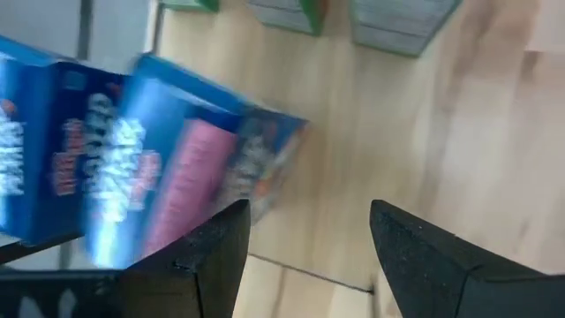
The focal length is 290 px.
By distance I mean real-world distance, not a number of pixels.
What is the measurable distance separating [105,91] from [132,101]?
48mm

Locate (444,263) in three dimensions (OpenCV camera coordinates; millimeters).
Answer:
(36, 23, 64)

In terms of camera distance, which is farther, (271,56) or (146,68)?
(271,56)

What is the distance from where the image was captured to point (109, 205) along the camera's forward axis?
0.091m

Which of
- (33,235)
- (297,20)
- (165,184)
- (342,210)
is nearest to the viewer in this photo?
(165,184)

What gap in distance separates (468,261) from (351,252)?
0.466ft

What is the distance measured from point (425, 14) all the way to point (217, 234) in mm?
116

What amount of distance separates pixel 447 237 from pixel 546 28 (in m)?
0.214

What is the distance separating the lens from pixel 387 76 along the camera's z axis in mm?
183

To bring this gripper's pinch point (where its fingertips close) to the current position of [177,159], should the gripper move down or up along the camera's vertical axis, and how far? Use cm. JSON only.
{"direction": "up", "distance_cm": 2.0}

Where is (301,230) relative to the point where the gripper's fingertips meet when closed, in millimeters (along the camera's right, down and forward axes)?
(2, 31, 95)

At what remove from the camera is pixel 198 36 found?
21.3 centimetres

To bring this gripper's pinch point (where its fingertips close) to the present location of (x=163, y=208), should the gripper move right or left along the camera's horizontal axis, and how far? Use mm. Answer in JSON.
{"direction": "left", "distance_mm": 47}

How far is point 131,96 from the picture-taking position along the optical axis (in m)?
0.085

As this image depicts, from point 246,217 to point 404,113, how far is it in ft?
0.439

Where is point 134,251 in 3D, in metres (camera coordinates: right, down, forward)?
(-0.048, 0.028, 0.090)

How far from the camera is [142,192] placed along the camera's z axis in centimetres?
8.7

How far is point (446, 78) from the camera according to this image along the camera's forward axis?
21.3cm

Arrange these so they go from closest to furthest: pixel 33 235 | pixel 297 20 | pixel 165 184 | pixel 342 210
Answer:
pixel 165 184 < pixel 33 235 < pixel 297 20 < pixel 342 210

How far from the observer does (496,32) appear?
202 millimetres

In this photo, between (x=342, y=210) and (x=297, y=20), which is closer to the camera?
(x=297, y=20)

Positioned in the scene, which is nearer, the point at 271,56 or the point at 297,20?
the point at 297,20

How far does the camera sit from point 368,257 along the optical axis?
0.640ft

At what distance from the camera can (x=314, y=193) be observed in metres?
0.201

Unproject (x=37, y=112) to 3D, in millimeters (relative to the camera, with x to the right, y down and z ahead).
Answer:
(-88, -18, 101)

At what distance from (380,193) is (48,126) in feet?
0.579

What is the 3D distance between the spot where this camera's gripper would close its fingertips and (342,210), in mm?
93
